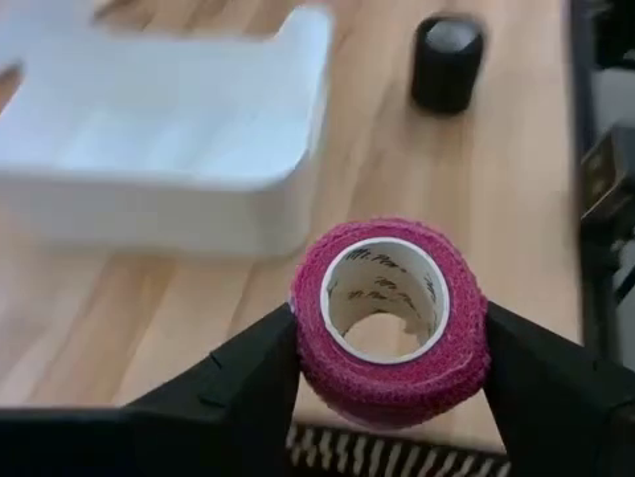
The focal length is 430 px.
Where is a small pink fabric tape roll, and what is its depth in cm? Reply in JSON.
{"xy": [384, 265], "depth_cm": 11.3}
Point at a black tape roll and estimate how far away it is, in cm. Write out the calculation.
Position in the image: (449, 45)
Edges: (414, 60), (479, 66)
Apparent size = √((479 - 414)² + (66 - 60)²) = 65 px
True size ≈ 4.4 cm
Distance = focal length · true size / apparent size = 430 · 4.4 / 65 = 29.1 cm
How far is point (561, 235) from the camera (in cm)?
26.2
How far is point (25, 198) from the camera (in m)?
0.207
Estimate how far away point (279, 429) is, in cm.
8.3
